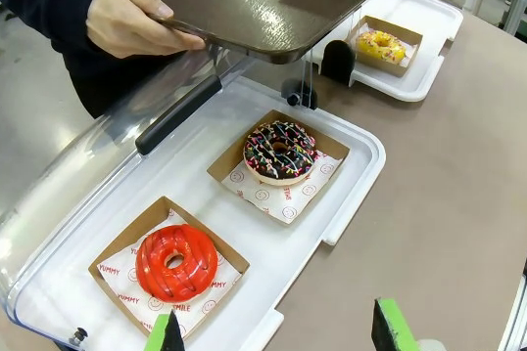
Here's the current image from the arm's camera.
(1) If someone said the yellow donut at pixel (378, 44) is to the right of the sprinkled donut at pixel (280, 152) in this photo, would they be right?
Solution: yes
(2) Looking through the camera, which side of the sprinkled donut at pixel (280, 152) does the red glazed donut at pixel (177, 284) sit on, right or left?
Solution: left
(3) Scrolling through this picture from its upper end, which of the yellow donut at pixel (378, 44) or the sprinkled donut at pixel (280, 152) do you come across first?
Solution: the yellow donut
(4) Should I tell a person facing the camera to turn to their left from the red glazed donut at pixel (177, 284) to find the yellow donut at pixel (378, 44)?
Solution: yes
